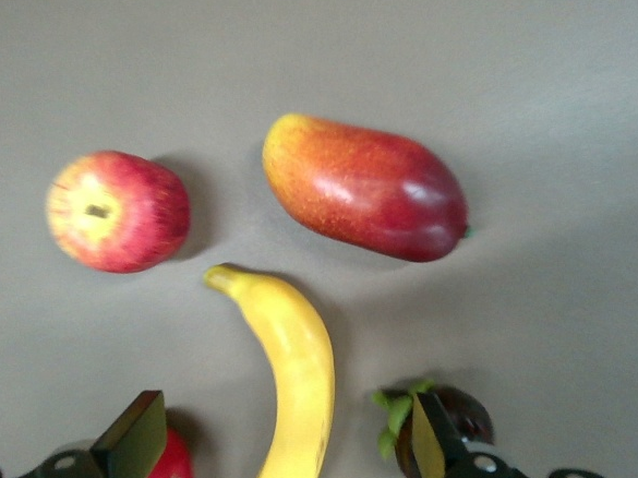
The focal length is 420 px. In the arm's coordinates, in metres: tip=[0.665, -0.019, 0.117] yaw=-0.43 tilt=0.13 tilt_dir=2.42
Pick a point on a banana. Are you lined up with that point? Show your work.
Banana: at (284, 320)
Where the gripper would land: (315, 354)
Error right in the picture ≈ -0.018 m
Error up in the picture ≈ 0.019 m
Picture right, in the arm's axes = (cos(yaw), sin(yaw)) = (cos(-0.43), sin(-0.43)) = (0.909, -0.417)
Picture up, in the arm's axes = (-sin(yaw), cos(yaw)) = (0.417, 0.909)
Move = error right × picture right + error up × picture up = -0.018 × (0.909, -0.417) + 0.019 × (0.417, 0.909) = (-0.008, 0.025) m
Target = tip + move = (0.665, -0.019) + (-0.008, 0.025) = (0.657, 0.006) m
Length of the move = √((-0.008)² + 0.025²) = 0.026 m
Lined up (within 0.02 m)? 0.026 ≥ 0.02, so no
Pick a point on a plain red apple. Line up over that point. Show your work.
Plain red apple: at (117, 206)
Where the gripper would land: (315, 354)
Error right in the picture ≈ -0.099 m
Error up in the picture ≈ 0.086 m
Picture right, in the arm's axes = (cos(yaw), sin(yaw)) = (cos(-0.43), sin(-0.43)) = (0.909, -0.417)
Picture up, in the arm's axes = (-sin(yaw), cos(yaw)) = (0.417, 0.909)
Move = error right × picture right + error up × picture up = -0.099 × (0.909, -0.417) + 0.086 × (0.417, 0.909) = (-0.054, 0.119) m
Target = tip + move = (0.665, -0.019) + (-0.054, 0.119) = (0.611, 0.100) m
Length of the move = √((-0.054)² + 0.119²) = 0.131 m
Lined up already (within 0.02 m)? 0.131 ≥ 0.02, so no
